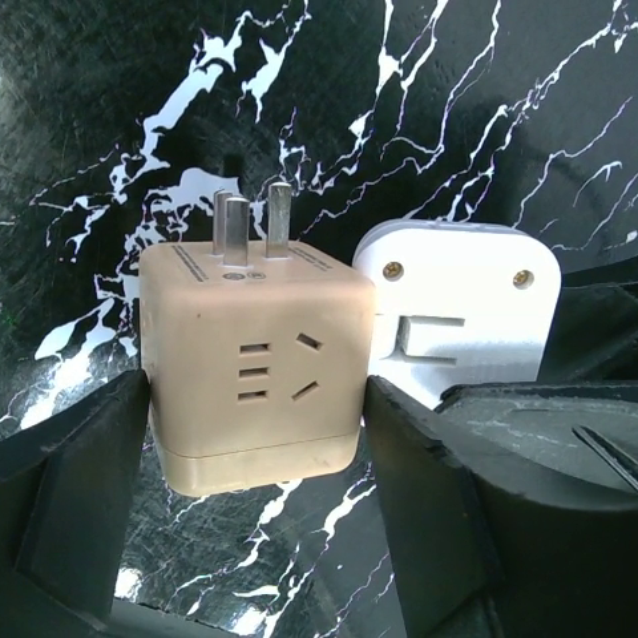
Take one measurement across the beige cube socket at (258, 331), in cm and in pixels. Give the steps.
Actual size ≈ 7.5 cm
Opposite edges: (241, 198), (279, 481)
Size in pixels = √((279 − 241)² + (481 − 198)²) = 286 px
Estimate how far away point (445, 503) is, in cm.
8.7
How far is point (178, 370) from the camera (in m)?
0.121
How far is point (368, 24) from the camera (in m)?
0.162
